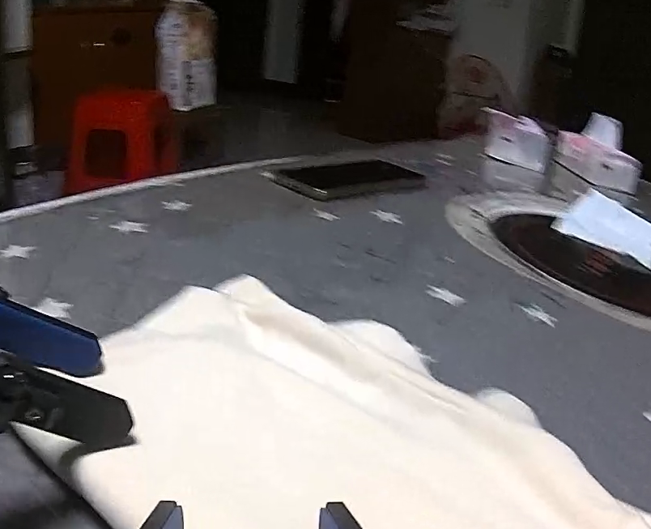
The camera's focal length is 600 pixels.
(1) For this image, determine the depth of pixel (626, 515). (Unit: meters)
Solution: Approx. 0.20 meters
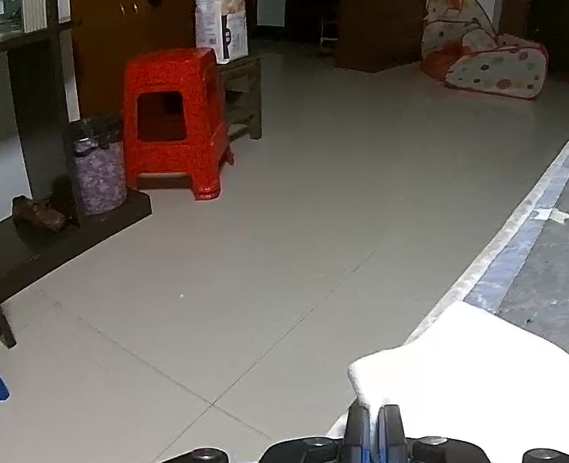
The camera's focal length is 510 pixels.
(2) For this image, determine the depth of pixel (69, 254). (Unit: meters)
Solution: Approx. 1.54 meters
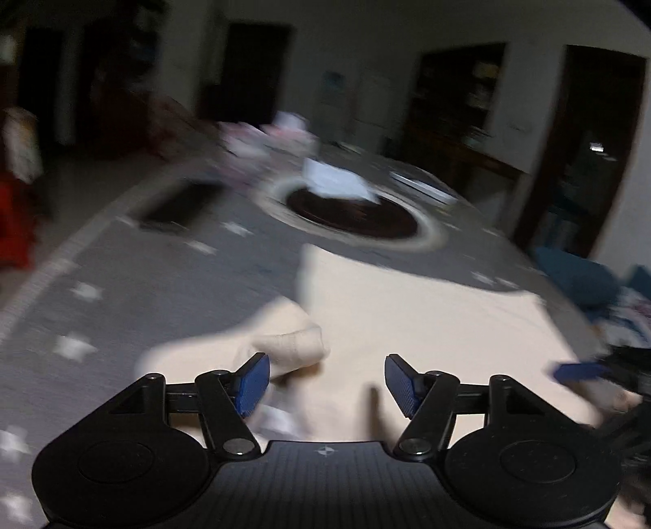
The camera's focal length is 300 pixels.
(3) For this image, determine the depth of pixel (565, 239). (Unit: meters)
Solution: Approx. 2.56 meters
